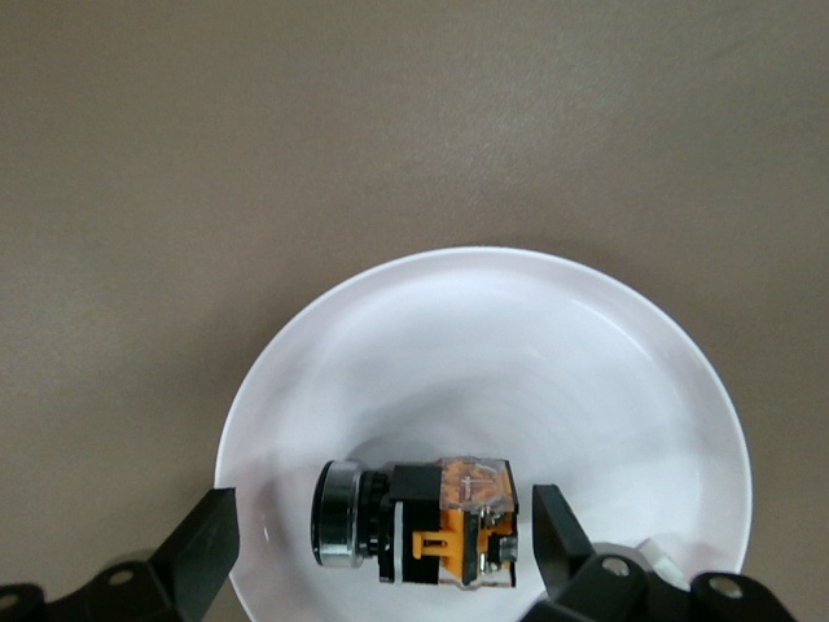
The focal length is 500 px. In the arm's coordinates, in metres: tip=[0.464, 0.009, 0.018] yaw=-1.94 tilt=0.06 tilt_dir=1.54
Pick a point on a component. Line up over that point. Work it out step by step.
Component: pixel (435, 521)
Where the gripper would land: (384, 495)
Offset right in the picture ≈ 0.017 m
Offset up in the picture ≈ -0.005 m
Picture right, in the arm's axes = (cos(yaw), sin(yaw)) = (cos(-1.94), sin(-1.94)) = (-0.361, -0.933)
Picture up, in the arm's axes = (-sin(yaw), cos(yaw)) = (0.933, -0.361)
Move = offset right × picture right + offset up × picture up = 0.017 × (-0.361, -0.933) + (-0.005) × (0.933, -0.361) = (-0.011, -0.014) m
Goal = tip + move = (0.464, 0.009) + (-0.011, -0.014) = (0.453, -0.005) m
Length of the move = √((-0.011)² + (-0.014)²) = 0.018 m
Lined up to begin with (within 0.02 m)? 0.018 < 0.02, so yes
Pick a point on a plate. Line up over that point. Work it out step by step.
Plate: pixel (522, 357)
Where the gripper would land: (384, 495)
Offset right in the picture ≈ 0.048 m
Offset up in the picture ≈ 0.041 m
Picture right, in the arm's axes = (cos(yaw), sin(yaw)) = (cos(-1.94), sin(-1.94)) = (-0.361, -0.933)
Picture up, in the arm's axes = (-sin(yaw), cos(yaw)) = (0.933, -0.361)
Move = offset right × picture right + offset up × picture up = 0.048 × (-0.361, -0.933) + 0.041 × (0.933, -0.361) = (0.021, -0.060) m
Goal = tip + move = (0.464, 0.009) + (0.021, -0.060) = (0.485, -0.051) m
Length of the move = √(0.021² + (-0.060)²) = 0.064 m
Lined up to begin with (within 0.02 m)? 0.064 ≥ 0.02, so no
